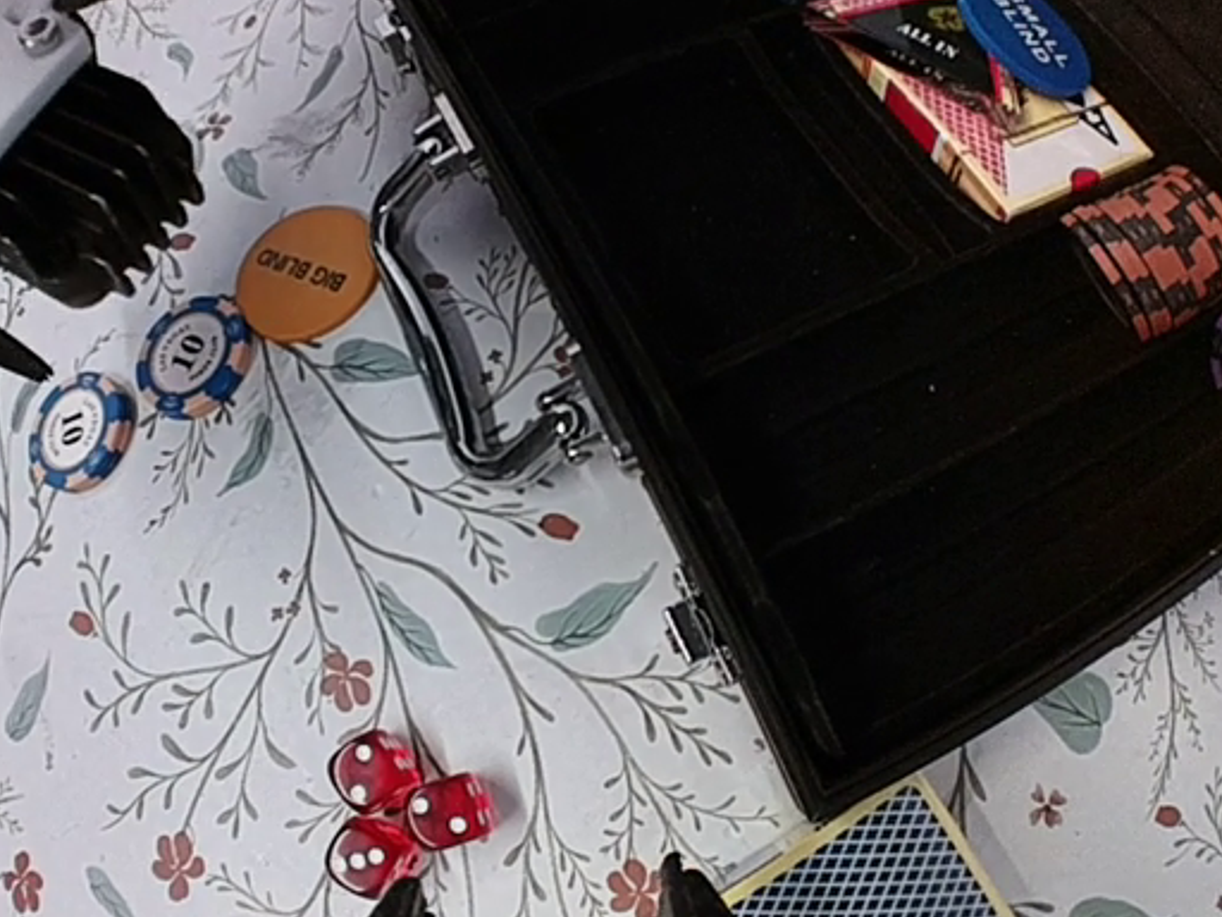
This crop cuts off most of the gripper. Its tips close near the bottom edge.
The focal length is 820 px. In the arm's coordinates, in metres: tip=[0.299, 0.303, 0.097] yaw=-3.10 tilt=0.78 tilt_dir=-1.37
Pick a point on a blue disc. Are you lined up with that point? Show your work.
Blue disc: pixel (1013, 20)
Where the gripper would land if lowered straight down: (607, 837)
Offset right in the picture ~ 0.139 m
Offset up in the picture ~ 0.206 m
Picture right, in the arm's axes = (cos(yaw), sin(yaw)) = (cos(-3.10), sin(-3.10)) = (-0.999, -0.042)
Picture up, in the arm's axes = (-sin(yaw), cos(yaw)) = (0.042, -0.999)
Move = offset right * picture right + offset up * picture up = 0.139 * (-0.999, -0.042) + 0.206 * (0.042, -0.999) = (-0.130, -0.212) m
Target = tip + move = (0.299, 0.303) + (-0.130, -0.212) = (0.169, 0.091) m
Distance to move = sqrt((-0.130)**2 + (-0.212)**2) = 0.249 m
Lined up (within 0.02 m)? 0.249 >= 0.02, so no
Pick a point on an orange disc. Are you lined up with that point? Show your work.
Orange disc: pixel (306, 275)
Where the gripper would land if lowered straight down: (607, 837)
Offset right in the picture ~ -0.082 m
Offset up in the picture ~ 0.160 m
Picture right, in the arm's axes = (cos(yaw), sin(yaw)) = (cos(-3.10), sin(-3.10)) = (-0.999, -0.042)
Picture up, in the arm's axes = (-sin(yaw), cos(yaw)) = (0.042, -0.999)
Move = offset right * picture right + offset up * picture up = -0.082 * (-0.999, -0.042) + 0.160 * (0.042, -0.999) = (0.089, -0.156) m
Target = tip + move = (0.299, 0.303) + (0.089, -0.156) = (0.388, 0.147) m
Distance to move = sqrt(0.089**2 + (-0.156)**2) = 0.180 m
Lined up (within 0.02 m)? 0.180 >= 0.02, so no
